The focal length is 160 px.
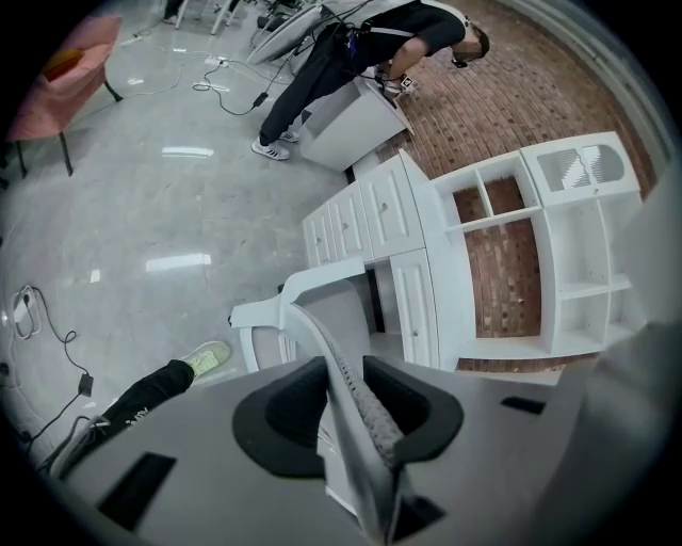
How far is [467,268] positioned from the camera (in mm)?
833

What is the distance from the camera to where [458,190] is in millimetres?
800

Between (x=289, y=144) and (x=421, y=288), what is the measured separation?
4.396 feet

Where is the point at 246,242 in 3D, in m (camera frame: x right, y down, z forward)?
(-0.505, -0.176, 0.762)

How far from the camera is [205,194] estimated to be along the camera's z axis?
0.620 metres

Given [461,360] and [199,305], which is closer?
[199,305]

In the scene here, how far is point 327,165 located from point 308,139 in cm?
27.7

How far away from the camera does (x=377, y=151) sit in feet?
3.899

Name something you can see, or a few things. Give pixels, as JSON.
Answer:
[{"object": "chair backrest", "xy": [358, 400]}]

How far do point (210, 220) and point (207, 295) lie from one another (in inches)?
14.59

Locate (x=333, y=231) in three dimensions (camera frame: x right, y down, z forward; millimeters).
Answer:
(-53, -228, 812)

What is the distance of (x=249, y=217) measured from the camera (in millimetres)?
782

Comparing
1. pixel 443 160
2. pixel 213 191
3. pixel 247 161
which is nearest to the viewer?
pixel 213 191

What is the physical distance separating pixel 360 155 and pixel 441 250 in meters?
1.083

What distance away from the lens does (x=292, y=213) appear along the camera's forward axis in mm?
969

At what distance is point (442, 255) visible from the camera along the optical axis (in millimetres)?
618

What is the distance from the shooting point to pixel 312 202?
1090 millimetres

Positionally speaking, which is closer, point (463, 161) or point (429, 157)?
point (463, 161)
